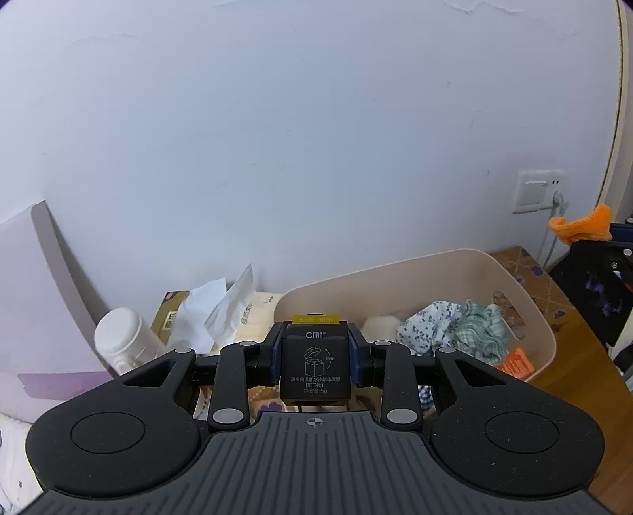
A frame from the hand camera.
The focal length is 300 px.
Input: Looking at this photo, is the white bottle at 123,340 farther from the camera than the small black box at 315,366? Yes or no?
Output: Yes.
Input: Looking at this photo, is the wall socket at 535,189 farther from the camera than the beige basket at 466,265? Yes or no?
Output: Yes.
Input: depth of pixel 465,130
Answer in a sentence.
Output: The z-distance from the camera to pixel 465,130 is 0.368 meters.
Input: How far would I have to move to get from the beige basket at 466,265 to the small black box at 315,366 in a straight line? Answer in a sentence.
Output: Measured point to point, the beige basket at 466,265 and the small black box at 315,366 are 0.339 meters apart.
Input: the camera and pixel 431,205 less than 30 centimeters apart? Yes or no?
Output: No.
